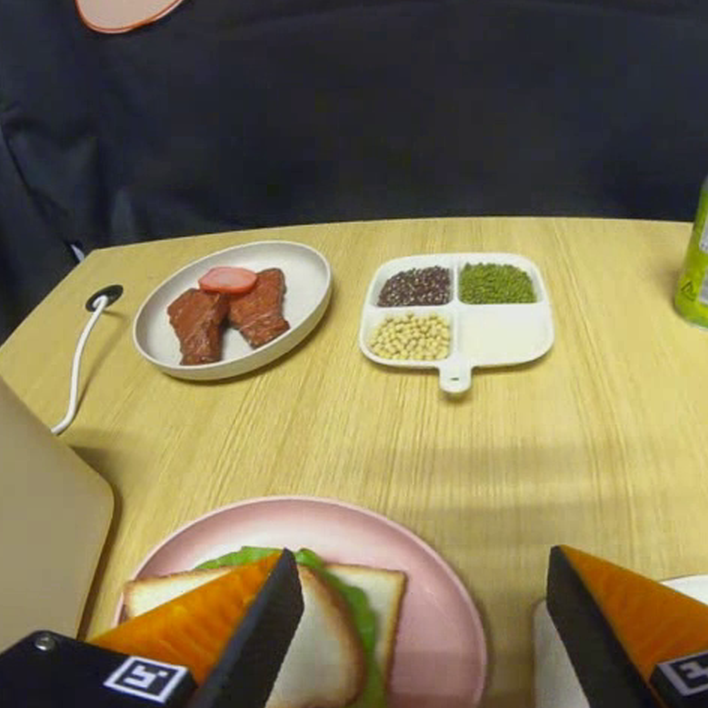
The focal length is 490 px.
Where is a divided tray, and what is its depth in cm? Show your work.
Pixel: (507, 333)
Edge pixels: (360, 324), (554, 324)
Apparent span = 554 - 360 = 194 px
Real span ~ 16.4 cm
Depth = focal length * real span / apparent span = 490 * 16.4 / 194 = 41.4 cm
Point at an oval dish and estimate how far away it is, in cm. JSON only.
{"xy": [300, 326], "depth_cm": 39.3}
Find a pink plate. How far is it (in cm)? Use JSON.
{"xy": [453, 641], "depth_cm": 21.3}
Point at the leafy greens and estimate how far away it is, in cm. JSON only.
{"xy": [356, 609], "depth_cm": 21.8}
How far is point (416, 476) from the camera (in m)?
0.313
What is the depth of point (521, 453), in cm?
32.0
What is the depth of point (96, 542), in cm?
24.7
